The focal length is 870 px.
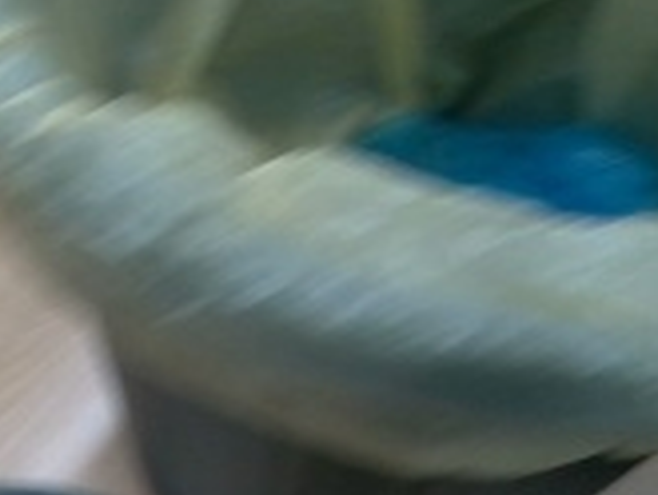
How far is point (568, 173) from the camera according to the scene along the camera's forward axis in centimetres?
31.1

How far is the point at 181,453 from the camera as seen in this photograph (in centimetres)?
26.8

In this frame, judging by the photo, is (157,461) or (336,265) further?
(157,461)

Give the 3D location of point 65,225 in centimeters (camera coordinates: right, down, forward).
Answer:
(-4.5, -0.4, 14.5)

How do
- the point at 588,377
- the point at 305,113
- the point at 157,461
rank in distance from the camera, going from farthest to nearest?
the point at 305,113 → the point at 157,461 → the point at 588,377

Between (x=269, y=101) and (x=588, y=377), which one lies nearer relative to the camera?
(x=588, y=377)

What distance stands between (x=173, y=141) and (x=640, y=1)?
0.19 m

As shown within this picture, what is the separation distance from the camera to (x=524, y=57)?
33.7cm

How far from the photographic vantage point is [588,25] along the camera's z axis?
311 mm

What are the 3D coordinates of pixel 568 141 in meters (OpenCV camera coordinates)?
(0.085, -0.037, 0.321)

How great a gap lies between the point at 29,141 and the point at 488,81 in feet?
0.78

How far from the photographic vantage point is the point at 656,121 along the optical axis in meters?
0.30

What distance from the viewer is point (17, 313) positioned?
42.1 centimetres

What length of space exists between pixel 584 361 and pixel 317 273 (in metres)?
0.04

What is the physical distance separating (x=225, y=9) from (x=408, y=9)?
0.206ft

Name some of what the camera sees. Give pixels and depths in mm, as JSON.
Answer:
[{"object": "blurred bag", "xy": [460, 5], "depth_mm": 319}]

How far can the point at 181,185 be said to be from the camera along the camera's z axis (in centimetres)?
14.2

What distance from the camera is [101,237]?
14.3cm
